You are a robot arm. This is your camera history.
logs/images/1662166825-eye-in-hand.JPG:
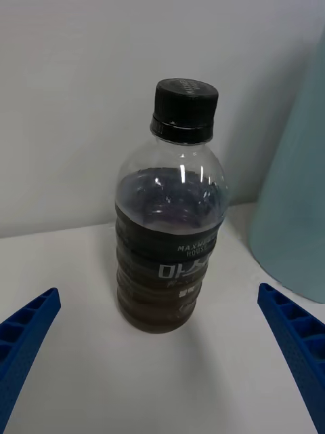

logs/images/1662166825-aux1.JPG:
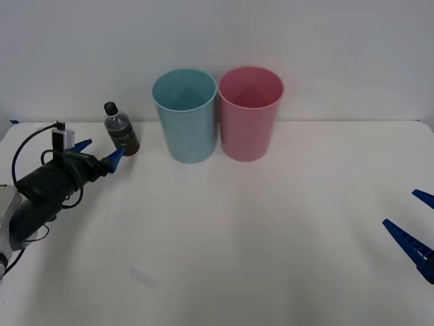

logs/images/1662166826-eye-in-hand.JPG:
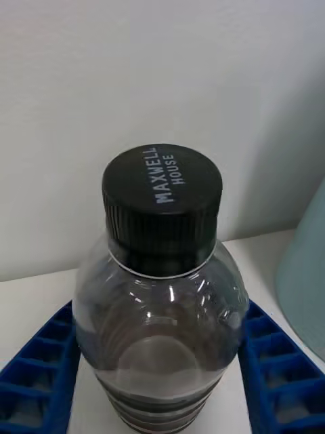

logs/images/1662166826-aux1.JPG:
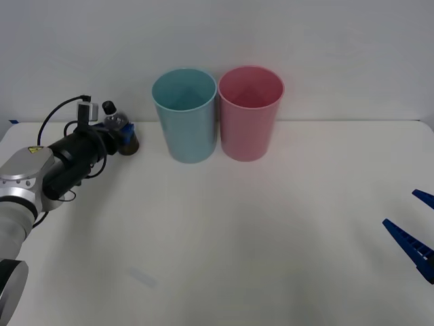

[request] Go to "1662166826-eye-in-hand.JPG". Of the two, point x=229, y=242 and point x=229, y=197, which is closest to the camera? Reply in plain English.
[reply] Checking point x=229, y=242 against point x=229, y=197, the one with less depth is point x=229, y=197.
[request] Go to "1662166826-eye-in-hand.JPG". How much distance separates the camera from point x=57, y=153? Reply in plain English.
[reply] The estimated depth of point x=57, y=153 from the camera is 18.6 cm.
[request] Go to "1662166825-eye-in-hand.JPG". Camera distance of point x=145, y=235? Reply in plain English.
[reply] The distance from the camera to point x=145, y=235 is 14.6 cm.
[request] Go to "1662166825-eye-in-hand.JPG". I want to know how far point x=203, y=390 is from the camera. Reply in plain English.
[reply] The distance between the lens and point x=203, y=390 is 18.8 cm.
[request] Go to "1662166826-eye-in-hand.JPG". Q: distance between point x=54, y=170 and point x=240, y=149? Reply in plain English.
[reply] The direct distance between point x=54, y=170 and point x=240, y=149 works out to 14.9 cm.
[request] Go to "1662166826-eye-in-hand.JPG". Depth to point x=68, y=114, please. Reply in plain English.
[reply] Relative to the camera, point x=68, y=114 sits at a depth of 17.0 cm.
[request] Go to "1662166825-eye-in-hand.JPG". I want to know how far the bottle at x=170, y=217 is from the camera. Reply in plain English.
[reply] The distance from the camera to the bottle at x=170, y=217 is 14.0 cm.
